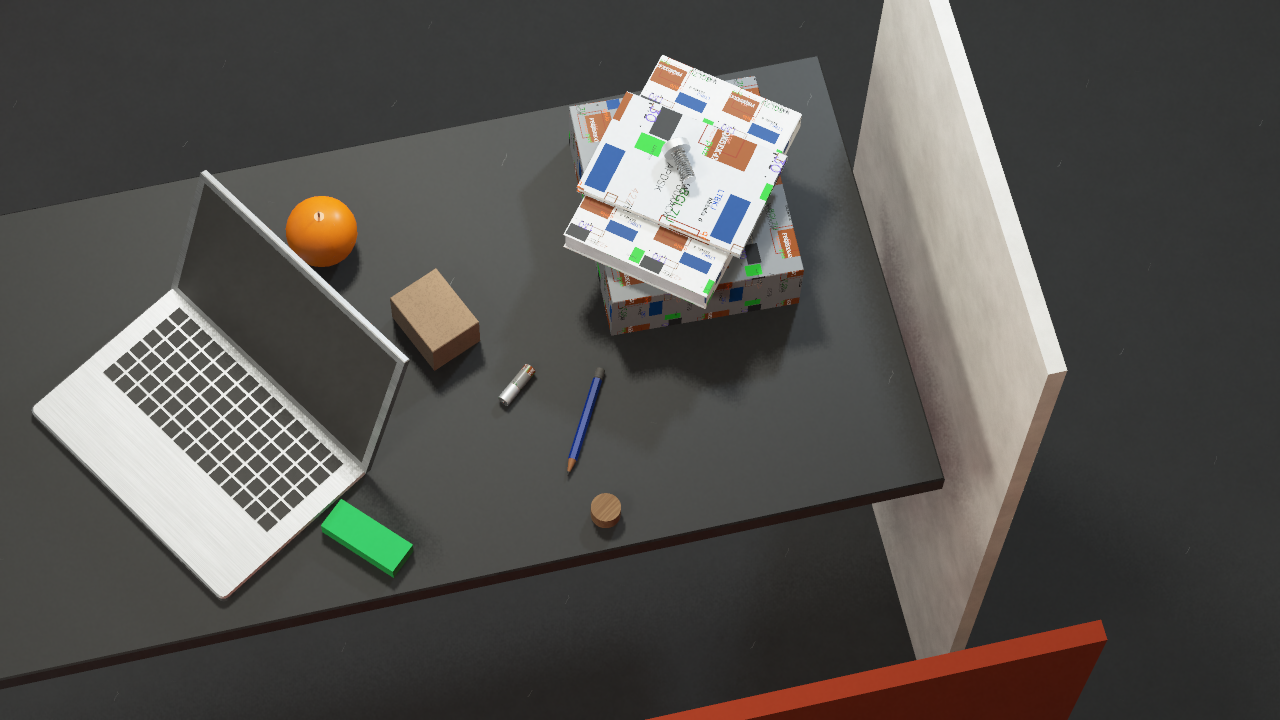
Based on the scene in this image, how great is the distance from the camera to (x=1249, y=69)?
14.466 feet

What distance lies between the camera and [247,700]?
3976 mm

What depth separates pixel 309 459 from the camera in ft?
10.56

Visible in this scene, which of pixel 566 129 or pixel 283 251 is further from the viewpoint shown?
pixel 566 129

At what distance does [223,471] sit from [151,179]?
3.859 feet

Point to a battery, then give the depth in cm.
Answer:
[516,384], 325.9 cm

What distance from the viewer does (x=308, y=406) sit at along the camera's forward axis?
3228 mm

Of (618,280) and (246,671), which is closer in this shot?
(618,280)

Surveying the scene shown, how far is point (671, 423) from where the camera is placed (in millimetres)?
3259

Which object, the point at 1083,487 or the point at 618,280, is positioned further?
the point at 1083,487

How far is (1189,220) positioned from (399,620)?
4.176 ft

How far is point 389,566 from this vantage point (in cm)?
316.4

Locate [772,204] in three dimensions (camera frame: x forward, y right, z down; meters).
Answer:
(3.278, 0.145, -0.170)

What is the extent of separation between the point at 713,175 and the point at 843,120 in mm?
1143

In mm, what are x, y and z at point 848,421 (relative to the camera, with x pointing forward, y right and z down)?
(3265, 227, 67)

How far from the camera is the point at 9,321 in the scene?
329.3cm

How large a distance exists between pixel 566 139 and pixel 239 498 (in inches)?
22.23

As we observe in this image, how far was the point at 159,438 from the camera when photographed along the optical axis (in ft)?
10.59

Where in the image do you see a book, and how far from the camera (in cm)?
[659, 186], 324.0 cm
